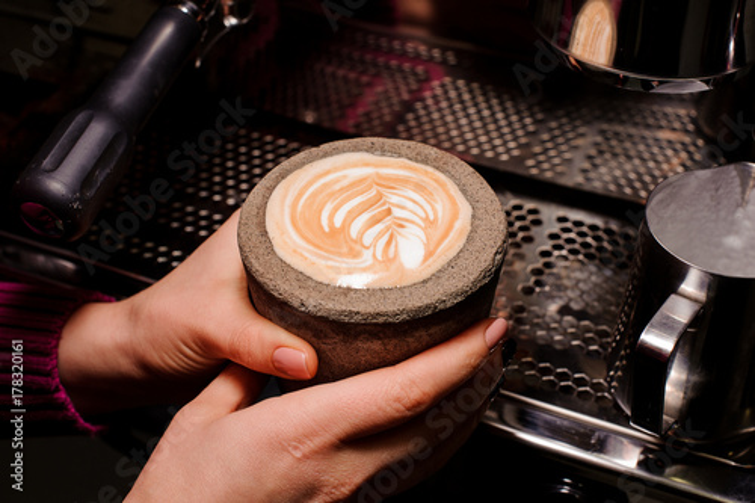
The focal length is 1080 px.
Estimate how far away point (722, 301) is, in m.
0.380
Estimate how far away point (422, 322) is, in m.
0.366
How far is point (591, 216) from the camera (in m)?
0.513
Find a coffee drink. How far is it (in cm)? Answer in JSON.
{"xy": [372, 249], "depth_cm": 39.1}
